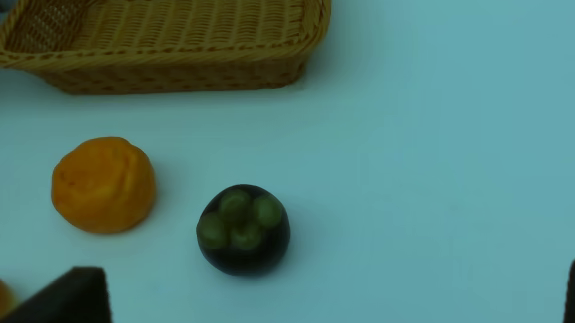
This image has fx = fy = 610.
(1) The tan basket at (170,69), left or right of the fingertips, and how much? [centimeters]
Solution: Left 11.4 centimeters
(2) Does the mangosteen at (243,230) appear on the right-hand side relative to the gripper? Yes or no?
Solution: No
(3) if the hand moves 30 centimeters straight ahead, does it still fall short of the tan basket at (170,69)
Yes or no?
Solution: Yes
